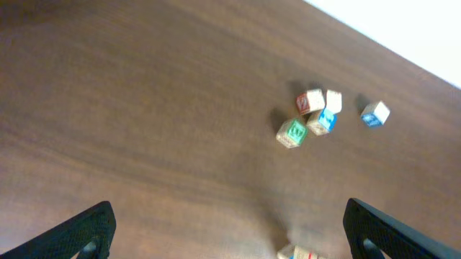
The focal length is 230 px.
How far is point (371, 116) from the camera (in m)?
0.432
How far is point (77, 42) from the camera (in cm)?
30.9
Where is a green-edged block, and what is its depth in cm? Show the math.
Location: (297, 132)
Opposite edges: (291, 139), (303, 124)
Size in pixels = sqrt((303 - 291)^2 + (139 - 124)^2) = 19 px
Real size: about 3.1 cm
Depth = focal length * real size / size in pixels = 230 * 3.1 / 19 = 37.5 cm
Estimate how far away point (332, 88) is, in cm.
44.1
